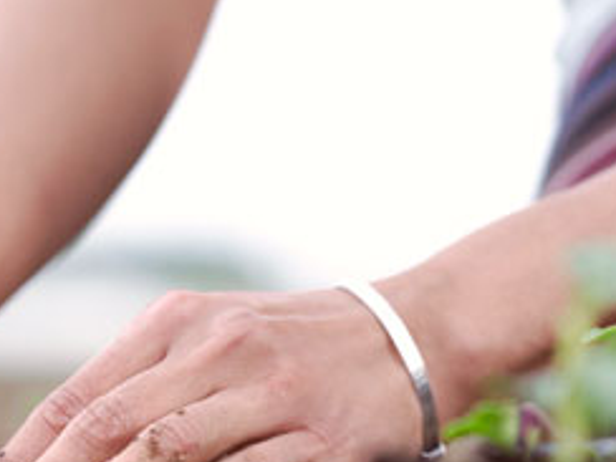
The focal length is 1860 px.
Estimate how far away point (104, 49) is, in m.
0.75
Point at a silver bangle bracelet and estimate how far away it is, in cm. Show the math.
Location: (405, 357)
Edge pixels: (362, 281), (443, 455)
Apparent size = √((443 − 362)² + (455 − 281)²) = 192 px
True size ≈ 6.0 cm
Distance from the camera = focal length × true size / apparent size = 1860 × 6.0 / 192 = 58.1 cm
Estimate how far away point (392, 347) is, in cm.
58.2
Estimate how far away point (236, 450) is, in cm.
57.1
